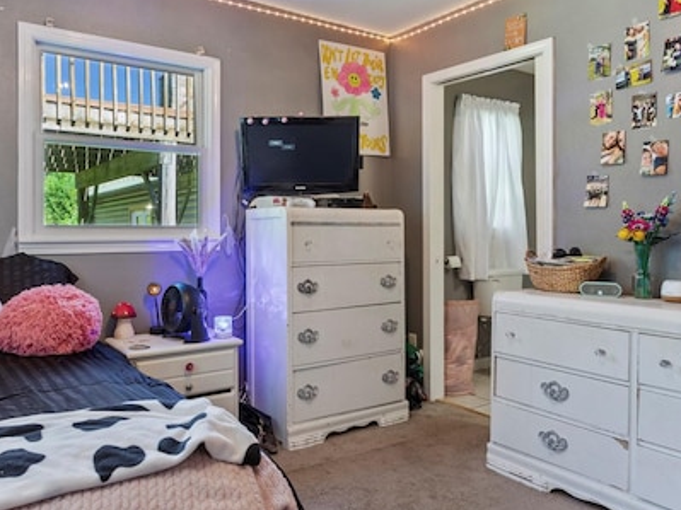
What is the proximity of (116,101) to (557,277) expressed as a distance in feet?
7.89

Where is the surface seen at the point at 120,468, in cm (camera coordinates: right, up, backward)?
(-38, -36, -93)

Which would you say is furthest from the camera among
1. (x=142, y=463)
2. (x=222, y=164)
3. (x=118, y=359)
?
(x=222, y=164)

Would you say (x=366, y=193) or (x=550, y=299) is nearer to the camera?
(x=550, y=299)

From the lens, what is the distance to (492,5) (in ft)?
10.3

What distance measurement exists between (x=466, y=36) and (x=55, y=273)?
263 cm

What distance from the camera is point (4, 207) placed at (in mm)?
2470

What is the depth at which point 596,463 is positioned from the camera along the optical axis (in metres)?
2.24

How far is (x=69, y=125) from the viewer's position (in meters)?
2.69

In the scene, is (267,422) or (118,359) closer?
(118,359)

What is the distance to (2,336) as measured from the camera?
2.04 m

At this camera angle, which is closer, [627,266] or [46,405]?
[46,405]

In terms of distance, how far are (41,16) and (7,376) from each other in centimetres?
176

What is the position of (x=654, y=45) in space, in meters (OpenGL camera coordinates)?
(1.39, 0.94, -2.47)

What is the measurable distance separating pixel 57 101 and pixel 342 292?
175 cm

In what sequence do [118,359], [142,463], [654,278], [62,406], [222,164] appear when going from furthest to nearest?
[222,164]
[654,278]
[118,359]
[62,406]
[142,463]

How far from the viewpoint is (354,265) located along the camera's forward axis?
2.97 metres

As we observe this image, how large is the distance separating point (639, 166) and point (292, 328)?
5.87 ft

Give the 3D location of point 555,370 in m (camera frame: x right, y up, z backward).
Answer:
(0.90, -0.48, -2.38)

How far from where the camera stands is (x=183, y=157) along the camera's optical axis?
309 cm

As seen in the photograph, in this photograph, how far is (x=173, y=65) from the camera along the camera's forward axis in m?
2.95

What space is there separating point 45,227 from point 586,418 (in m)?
2.57

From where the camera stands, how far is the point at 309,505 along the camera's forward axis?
2227 mm
